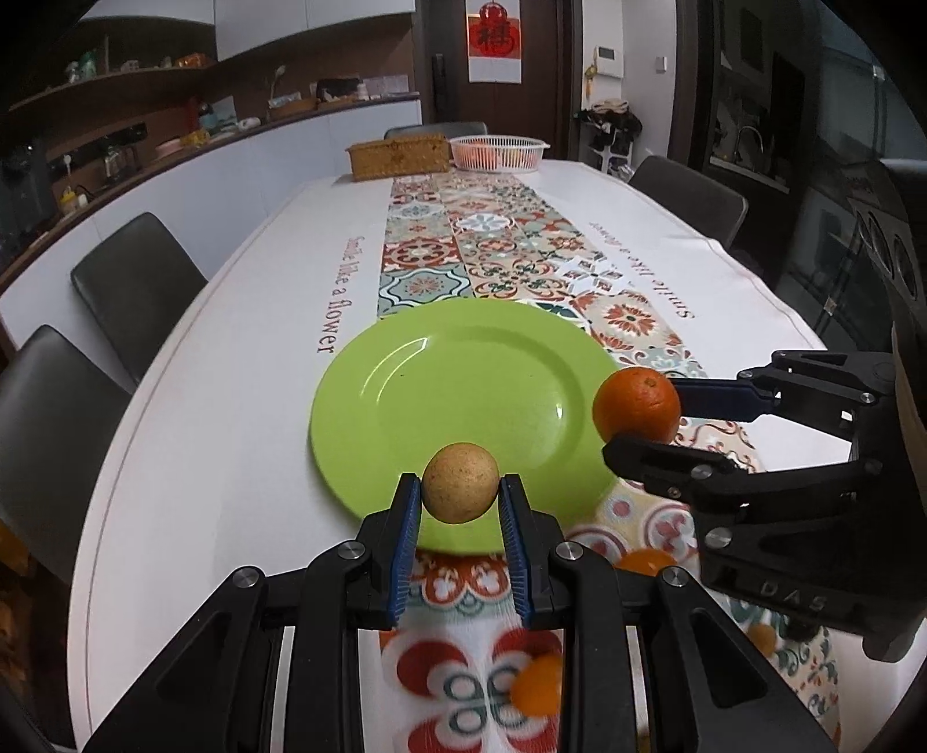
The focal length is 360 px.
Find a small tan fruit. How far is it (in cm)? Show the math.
Position in the image: (462, 476)
Endpoints: (461, 442), (461, 523)
Size in the image = 523 - 442 = 81 px
Real size ~ 2.8 cm
Depth = focal length * real size / size in the image = 360 * 2.8 / 81 = 12.4 cm
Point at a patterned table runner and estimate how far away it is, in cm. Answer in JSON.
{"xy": [462, 233], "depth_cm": 47.3}
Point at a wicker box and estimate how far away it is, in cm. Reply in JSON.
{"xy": [404, 155], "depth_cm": 74.1}
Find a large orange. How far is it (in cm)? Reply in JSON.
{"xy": [638, 404], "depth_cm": 12.8}
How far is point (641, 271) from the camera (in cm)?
39.7
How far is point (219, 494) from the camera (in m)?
0.206
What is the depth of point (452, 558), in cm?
18.0
